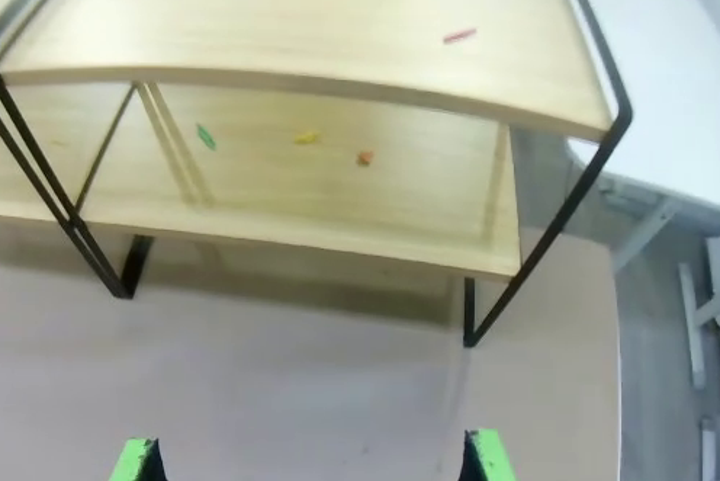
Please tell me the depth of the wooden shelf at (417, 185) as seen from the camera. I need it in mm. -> 457 millimetres, roughly.
